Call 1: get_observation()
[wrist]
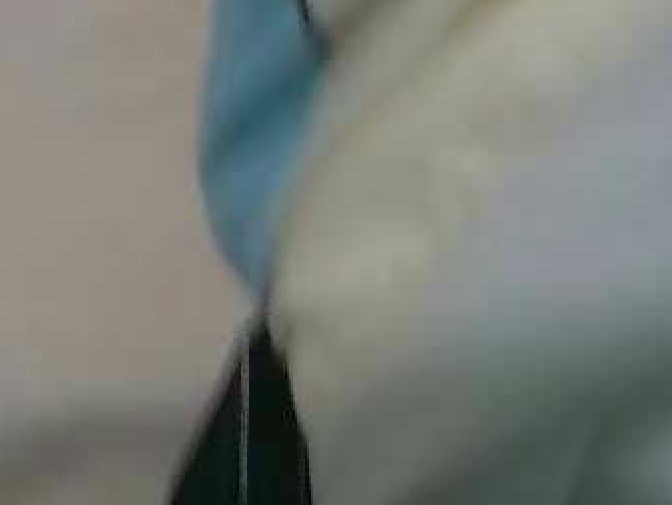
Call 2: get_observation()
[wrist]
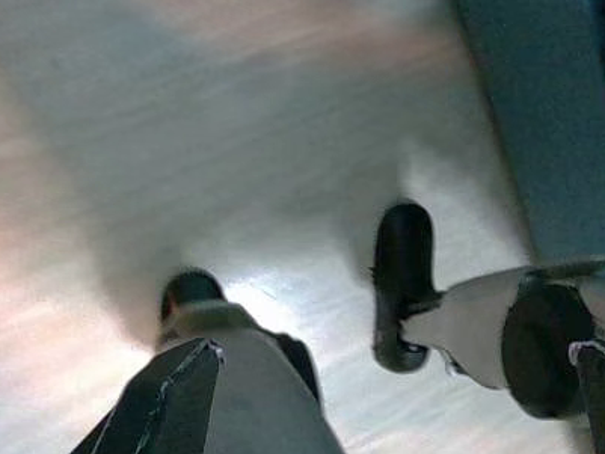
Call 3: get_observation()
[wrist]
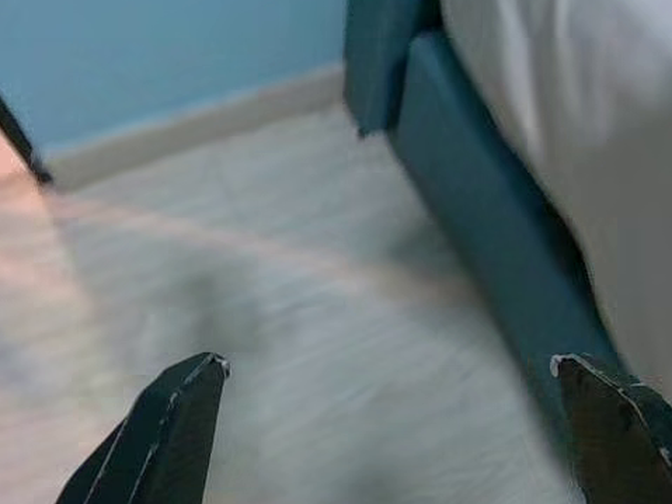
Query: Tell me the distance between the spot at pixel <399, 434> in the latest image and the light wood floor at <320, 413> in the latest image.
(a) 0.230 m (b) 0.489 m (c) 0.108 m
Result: (c) 0.108 m
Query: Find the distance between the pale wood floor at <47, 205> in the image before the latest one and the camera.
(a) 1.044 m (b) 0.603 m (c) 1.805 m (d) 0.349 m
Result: (b) 0.603 m
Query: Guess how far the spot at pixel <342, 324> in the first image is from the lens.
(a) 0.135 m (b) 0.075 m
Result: (b) 0.075 m
